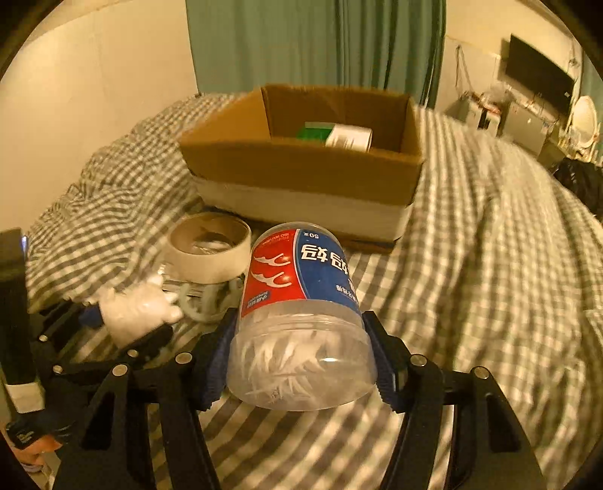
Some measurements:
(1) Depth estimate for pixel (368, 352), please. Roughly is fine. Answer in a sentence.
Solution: I'd say 8 cm.
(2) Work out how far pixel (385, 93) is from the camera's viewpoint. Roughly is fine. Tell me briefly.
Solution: 24 cm from the camera.
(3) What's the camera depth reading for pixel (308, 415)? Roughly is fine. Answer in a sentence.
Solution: It's roughly 12 cm from the lens.
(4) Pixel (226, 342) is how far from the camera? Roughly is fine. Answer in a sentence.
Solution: It's about 9 cm away.
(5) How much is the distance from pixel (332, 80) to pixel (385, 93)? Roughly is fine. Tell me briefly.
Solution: About 195 cm.
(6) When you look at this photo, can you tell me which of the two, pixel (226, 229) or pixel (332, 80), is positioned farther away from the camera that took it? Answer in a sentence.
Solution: I think pixel (332, 80).
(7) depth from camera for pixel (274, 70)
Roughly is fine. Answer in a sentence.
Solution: I'd estimate 100 cm.
